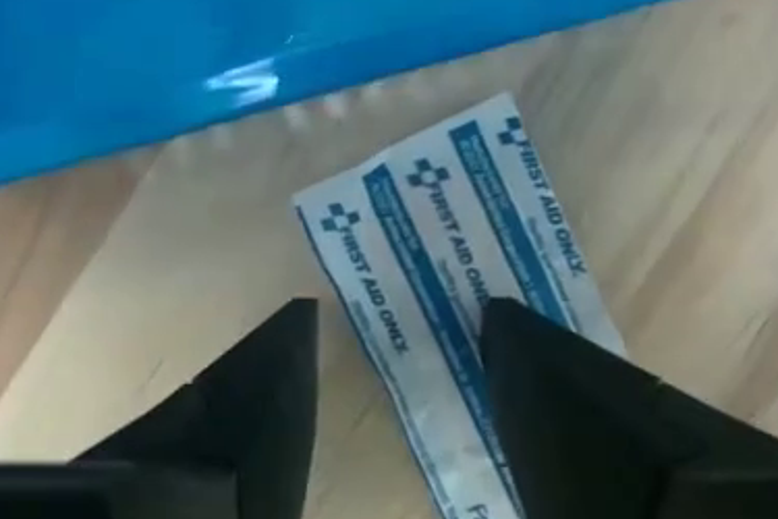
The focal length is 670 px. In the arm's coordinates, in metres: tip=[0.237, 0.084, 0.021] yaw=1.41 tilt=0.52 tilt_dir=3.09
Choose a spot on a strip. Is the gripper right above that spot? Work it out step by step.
Strip: pixel (455, 260)
Spot straight below the gripper: (406, 332)
Offset right in the picture ≈ 0.008 m
Offset up in the picture ≈ 0.011 m
Picture right, in the arm's axes = (cos(yaw), sin(yaw)) = (cos(1.41), sin(1.41)) = (0.160, 0.987)
Picture up, in the arm's axes = (-sin(yaw), cos(yaw)) = (-0.987, 0.160)
Move = offset right * picture right + offset up * picture up = 0.008 * (0.160, 0.987) + 0.011 * (-0.987, 0.160) = (-0.010, 0.010) m
Target = tip + move = (0.237, 0.084) + (-0.010, 0.010) = (0.227, 0.094) m
Distance to move = sqrt((-0.010)^2 + 0.010^2) = 0.014 m
Lined up (within 0.02 m)? 0.014 < 0.02, so yes
